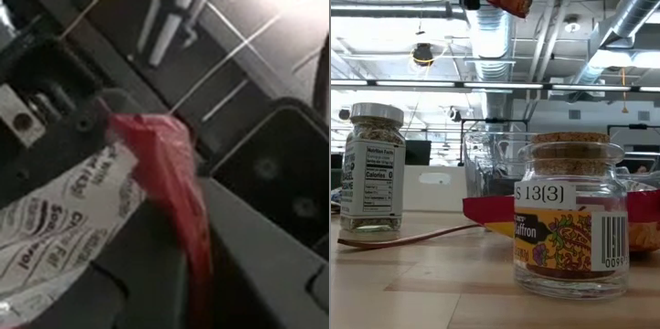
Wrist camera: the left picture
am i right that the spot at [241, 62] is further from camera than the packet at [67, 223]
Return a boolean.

true

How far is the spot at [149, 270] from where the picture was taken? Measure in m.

approx. 0.074 meters

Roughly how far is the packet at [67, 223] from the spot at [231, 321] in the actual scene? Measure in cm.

approx. 4.7 centimeters

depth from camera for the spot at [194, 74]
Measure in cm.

approx. 466.3 centimeters

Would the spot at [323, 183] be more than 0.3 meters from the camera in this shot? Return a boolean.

false

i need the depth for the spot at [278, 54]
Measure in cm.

approx. 422.5 centimeters

